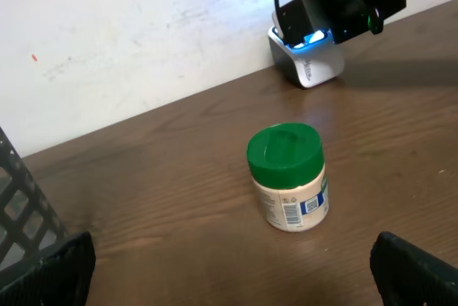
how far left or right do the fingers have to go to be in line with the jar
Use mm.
46 right
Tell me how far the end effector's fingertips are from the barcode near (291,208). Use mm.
171
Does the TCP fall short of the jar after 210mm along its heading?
no
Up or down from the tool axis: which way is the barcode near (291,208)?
down
